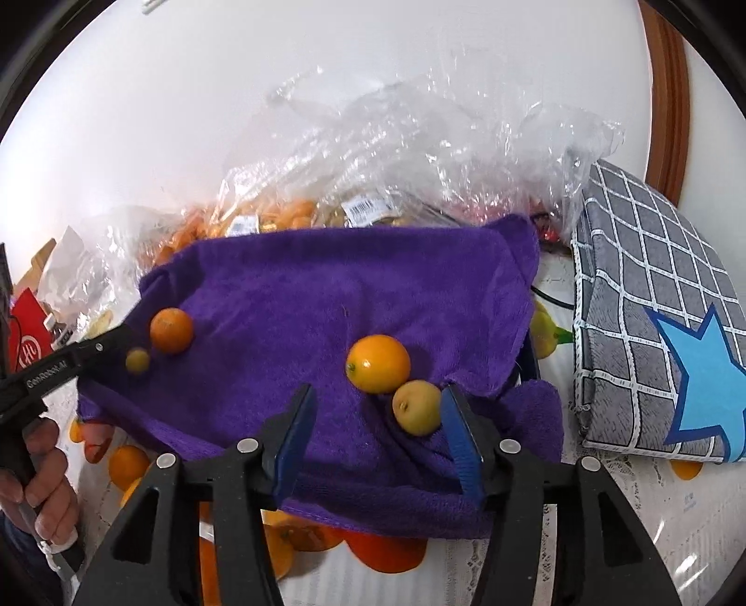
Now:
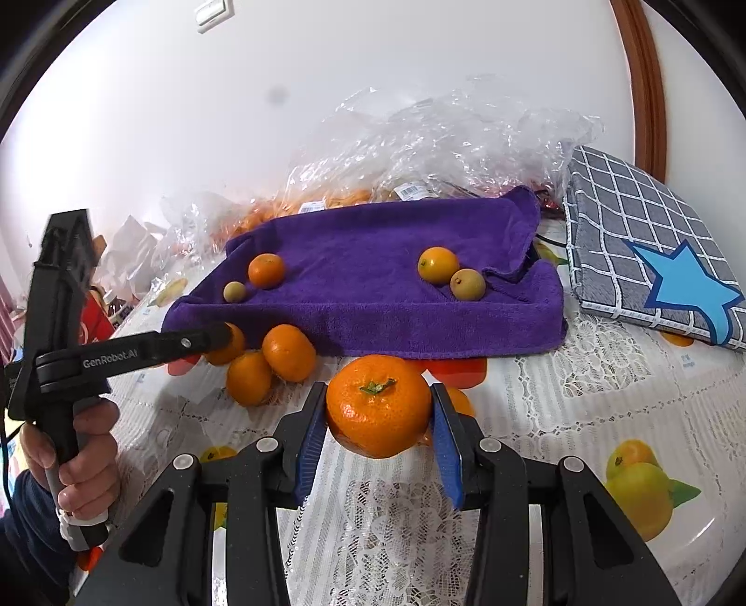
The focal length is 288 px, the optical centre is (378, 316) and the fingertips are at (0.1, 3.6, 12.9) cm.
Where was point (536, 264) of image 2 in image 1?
[532, 388]
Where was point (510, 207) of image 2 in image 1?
[499, 247]
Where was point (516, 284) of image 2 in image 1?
[494, 409]
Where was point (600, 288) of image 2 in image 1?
[615, 420]
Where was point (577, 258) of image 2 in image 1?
[589, 349]
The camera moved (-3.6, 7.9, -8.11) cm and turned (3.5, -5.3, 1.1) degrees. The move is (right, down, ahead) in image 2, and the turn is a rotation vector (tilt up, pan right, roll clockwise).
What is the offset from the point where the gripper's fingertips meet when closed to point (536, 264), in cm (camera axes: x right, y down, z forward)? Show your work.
Match in image 1: (532, 388)
Lens distortion: too large to triangulate
Depth by eye ~ 19.2 cm
Right of the camera ~ 12.0 cm
Down from the camera ~ -4.0 cm
From the fingertips = (right, down, depth) - fingertips = (12.0, -4.0, 19.2) - (0.1, 3.6, 12.9) = (11.9, -7.6, 6.3) cm
If I closed now, would that point be between the fingertips? no
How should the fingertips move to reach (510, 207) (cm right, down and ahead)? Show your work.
Match in image 1: (499, 247)
Lens distortion: too large to triangulate
Depth by eye ~ 28.0 cm
Right of the camera ~ 14.8 cm
Down from the camera ~ -12.3 cm
From the fingertips = (right, down, depth) - fingertips = (14.8, -12.3, 28.0) - (0.1, 3.6, 12.9) = (14.7, -15.9, 15.1) cm
If I closed now, would that point be between the fingertips? no
